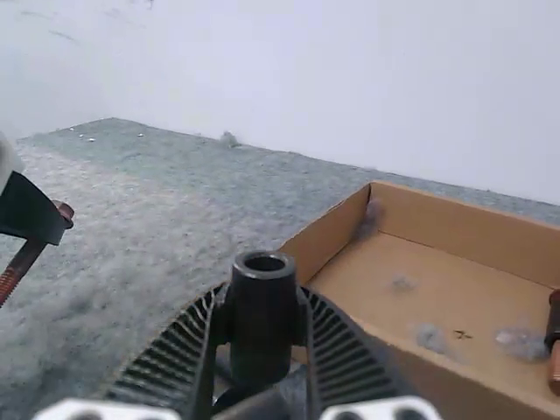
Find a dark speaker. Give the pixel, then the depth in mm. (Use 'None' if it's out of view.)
None
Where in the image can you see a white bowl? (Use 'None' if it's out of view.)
None
Which has the larger distance to the camera, the spot at (391,234) or the black sleeve at (262,329)? Answer in a sentence. (Use 'None' if it's out of view.)
The more distant is the spot at (391,234).
